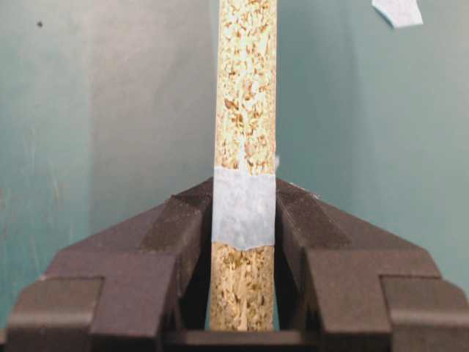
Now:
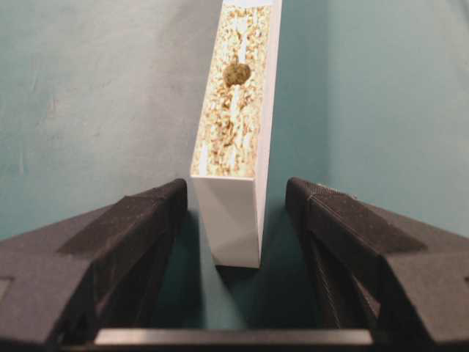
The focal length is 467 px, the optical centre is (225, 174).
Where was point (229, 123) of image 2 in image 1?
moved
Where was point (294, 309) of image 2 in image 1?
out of view
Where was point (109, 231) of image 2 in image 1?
on the gripper
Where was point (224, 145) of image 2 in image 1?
moved
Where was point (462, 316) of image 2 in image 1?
on the gripper
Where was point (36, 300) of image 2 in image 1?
on the gripper
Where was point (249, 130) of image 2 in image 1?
moved
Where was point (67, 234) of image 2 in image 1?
on the gripper
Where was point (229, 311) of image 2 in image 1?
out of view
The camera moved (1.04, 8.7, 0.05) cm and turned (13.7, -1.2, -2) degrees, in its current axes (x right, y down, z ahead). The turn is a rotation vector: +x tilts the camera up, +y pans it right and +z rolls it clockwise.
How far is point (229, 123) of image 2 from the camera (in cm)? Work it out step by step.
Match in image 1: it moved, so can't triangulate
Depth ~ 11.7 cm
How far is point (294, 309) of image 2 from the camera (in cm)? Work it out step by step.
Match in image 1: out of view, so can't triangulate
Depth ~ 12.9 cm
